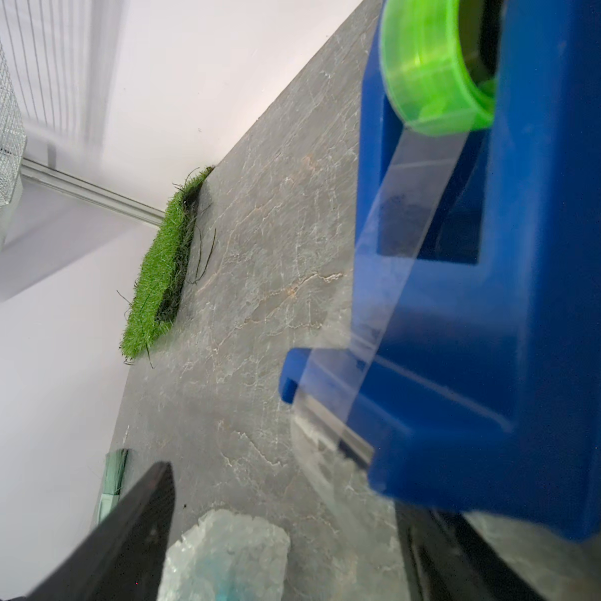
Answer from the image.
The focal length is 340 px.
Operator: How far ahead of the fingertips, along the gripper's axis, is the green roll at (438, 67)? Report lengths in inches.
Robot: Approx. 0.6 inches
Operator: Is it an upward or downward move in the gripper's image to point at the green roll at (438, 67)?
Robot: Up
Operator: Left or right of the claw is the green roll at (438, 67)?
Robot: Right
